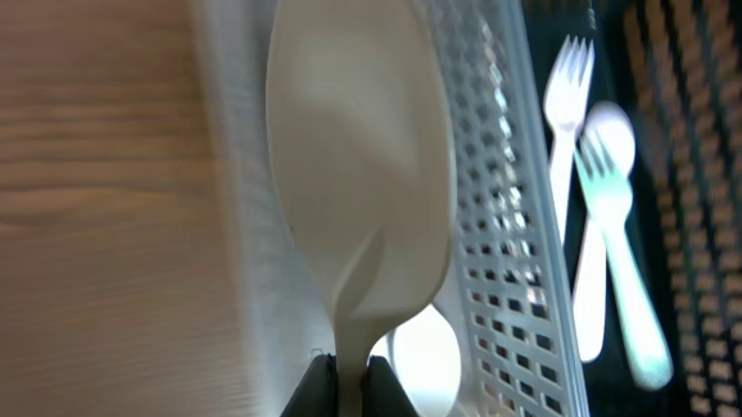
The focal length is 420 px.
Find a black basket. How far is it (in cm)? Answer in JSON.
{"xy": [674, 44], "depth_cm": 22.2}
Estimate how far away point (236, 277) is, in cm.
24.3
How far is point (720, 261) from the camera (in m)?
0.218
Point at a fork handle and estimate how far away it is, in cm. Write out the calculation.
Location: (646, 347)
Opposite edges: (616, 229), (657, 389)
Span in pixels = √((657 − 616)² + (389 − 229)²) = 165 px
True span ≈ 10.4 cm
Distance = focal length × true span / span in pixels = 420 × 10.4 / 165 = 26.5 cm
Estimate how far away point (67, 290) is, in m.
0.233
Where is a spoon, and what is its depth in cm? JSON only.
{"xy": [609, 123], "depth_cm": 25.7}
